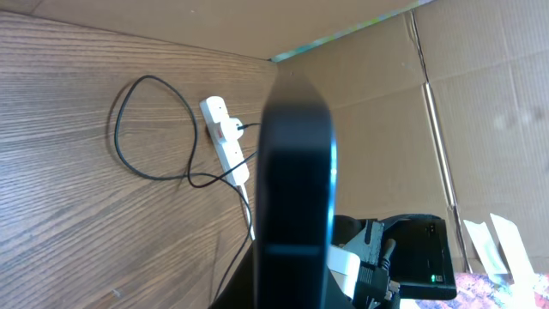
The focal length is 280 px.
Which one's further back, the spot at [226, 21] or the spot at [522, 61]?

The spot at [522, 61].

Which is nearer in depth, the spot at [340, 21] or the spot at [162, 278]?

The spot at [162, 278].

Which one is more in the foreground, the spot at [213, 287] or the spot at [21, 135]?

The spot at [21, 135].

